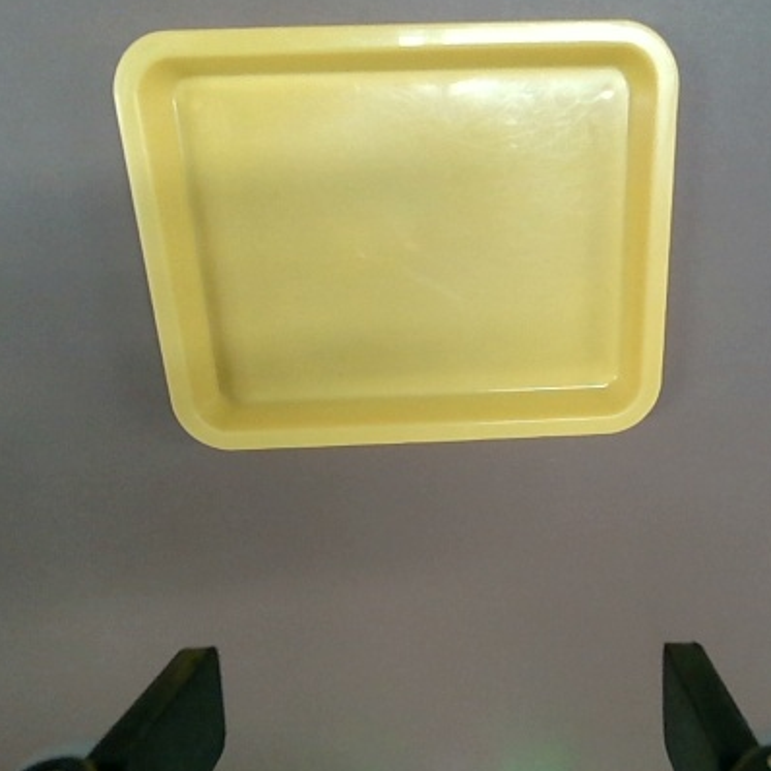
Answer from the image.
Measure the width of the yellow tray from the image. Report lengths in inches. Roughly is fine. 13 inches
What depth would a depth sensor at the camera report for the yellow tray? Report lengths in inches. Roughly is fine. 19 inches
